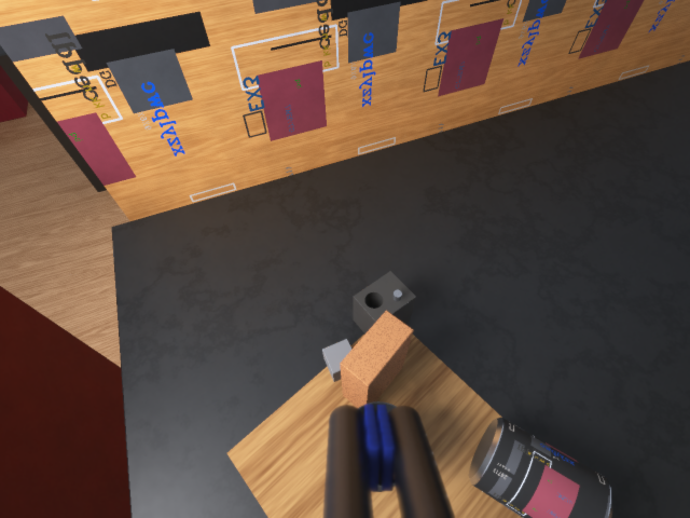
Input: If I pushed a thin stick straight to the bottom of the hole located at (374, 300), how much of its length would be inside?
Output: 37 millimetres.
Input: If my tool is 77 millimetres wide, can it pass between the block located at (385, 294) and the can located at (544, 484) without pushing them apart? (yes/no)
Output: Yes.
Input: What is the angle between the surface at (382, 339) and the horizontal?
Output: 0°.
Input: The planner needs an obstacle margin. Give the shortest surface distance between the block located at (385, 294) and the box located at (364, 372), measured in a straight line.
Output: 8 millimetres.
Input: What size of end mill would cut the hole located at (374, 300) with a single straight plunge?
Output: 23 millimetres.
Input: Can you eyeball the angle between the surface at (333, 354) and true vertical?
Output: 90°.
